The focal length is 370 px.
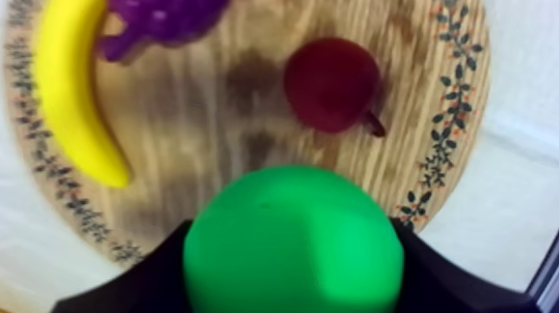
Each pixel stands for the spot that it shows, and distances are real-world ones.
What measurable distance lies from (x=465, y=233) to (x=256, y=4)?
0.222 meters

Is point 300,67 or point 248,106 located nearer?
point 300,67

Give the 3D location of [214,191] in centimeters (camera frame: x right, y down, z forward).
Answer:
(-4.4, 2.4, 25.0)

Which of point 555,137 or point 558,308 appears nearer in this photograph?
point 555,137

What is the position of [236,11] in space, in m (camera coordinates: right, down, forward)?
(-0.026, -0.088, 0.212)

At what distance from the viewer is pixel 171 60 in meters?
0.222

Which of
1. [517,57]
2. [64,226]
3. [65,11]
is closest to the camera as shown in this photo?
[65,11]

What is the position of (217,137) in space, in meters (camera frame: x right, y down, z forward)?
(-0.040, -0.012, 0.237)

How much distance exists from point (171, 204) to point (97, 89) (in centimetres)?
9.5

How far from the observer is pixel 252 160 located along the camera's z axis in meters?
0.241

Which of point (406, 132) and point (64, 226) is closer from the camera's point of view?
point (406, 132)

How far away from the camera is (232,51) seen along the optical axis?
0.220m

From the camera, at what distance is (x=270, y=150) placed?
0.782ft

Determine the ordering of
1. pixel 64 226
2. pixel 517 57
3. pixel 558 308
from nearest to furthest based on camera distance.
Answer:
1. pixel 517 57
2. pixel 64 226
3. pixel 558 308

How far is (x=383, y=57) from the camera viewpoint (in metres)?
0.218

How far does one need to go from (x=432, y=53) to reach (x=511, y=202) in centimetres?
13.8

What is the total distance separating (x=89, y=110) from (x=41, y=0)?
0.283 ft

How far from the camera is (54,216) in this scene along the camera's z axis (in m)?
0.257

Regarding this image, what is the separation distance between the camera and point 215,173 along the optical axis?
0.246 metres

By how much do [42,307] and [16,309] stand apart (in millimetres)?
43

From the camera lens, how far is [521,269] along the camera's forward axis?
0.270 metres

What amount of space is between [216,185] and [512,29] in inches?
9.18

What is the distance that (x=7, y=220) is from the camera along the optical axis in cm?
25.9
